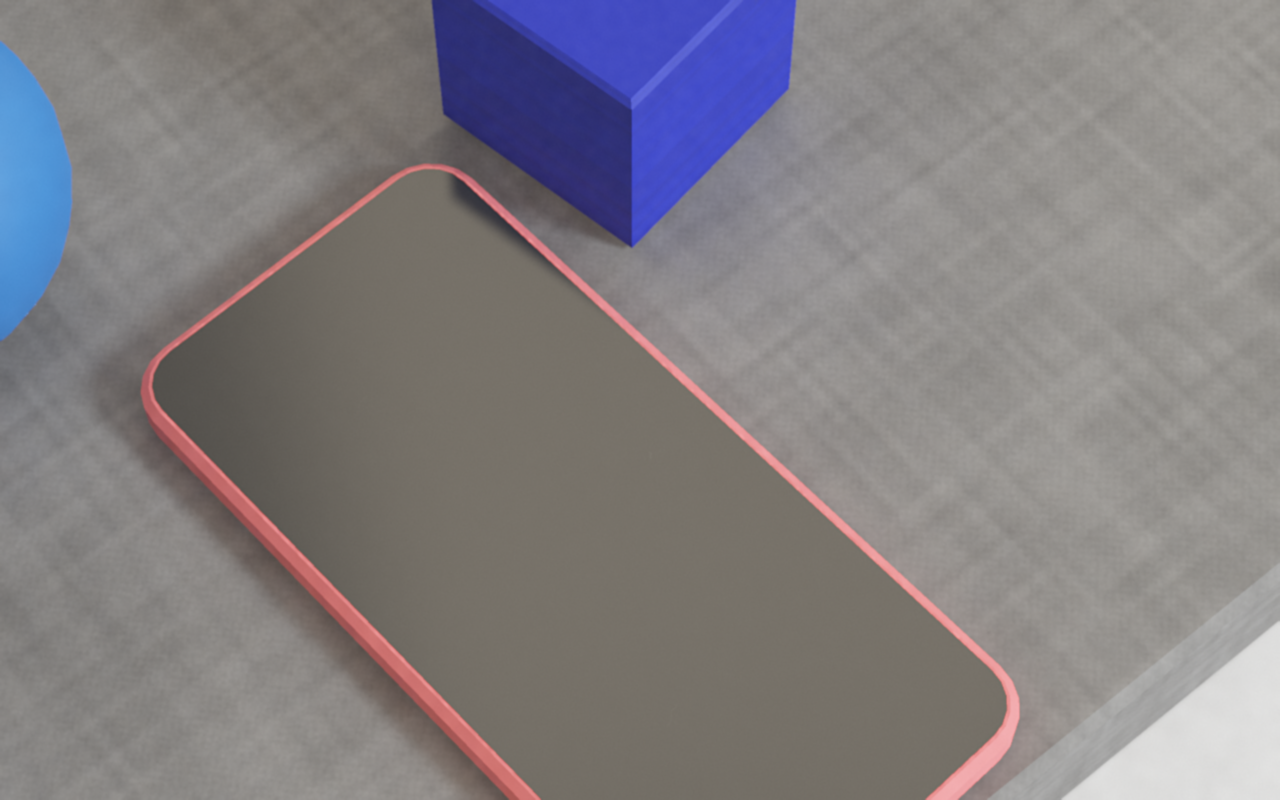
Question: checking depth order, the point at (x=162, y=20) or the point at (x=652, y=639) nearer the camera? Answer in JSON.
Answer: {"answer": "point at (x=652, y=639)"}

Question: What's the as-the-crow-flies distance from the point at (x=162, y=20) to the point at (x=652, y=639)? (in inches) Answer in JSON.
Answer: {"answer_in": 6.1}

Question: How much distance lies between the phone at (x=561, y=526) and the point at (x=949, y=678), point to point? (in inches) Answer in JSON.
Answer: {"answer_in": 2.6}

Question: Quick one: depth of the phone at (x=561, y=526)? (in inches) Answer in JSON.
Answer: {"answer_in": 17.8}

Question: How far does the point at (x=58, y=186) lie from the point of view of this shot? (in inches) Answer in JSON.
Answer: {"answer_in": 17.7}

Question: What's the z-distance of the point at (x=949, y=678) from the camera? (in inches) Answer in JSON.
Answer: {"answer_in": 17.3}

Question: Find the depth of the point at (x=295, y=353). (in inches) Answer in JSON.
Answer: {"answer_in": 18.4}

